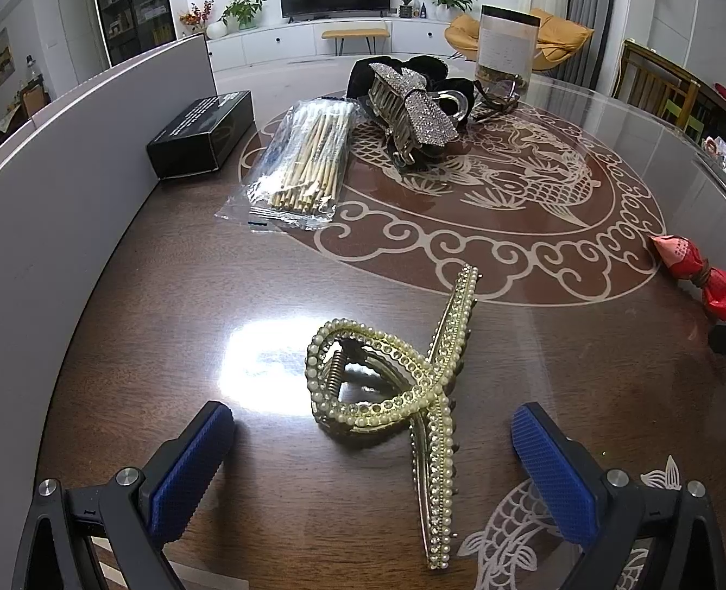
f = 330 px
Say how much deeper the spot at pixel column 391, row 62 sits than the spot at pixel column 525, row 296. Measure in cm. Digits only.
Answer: 11.6
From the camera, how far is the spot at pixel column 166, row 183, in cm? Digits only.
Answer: 24.0
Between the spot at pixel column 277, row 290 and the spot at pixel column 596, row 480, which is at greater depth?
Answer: spot at pixel column 277, row 290
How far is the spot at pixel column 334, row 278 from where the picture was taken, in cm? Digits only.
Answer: 16.8
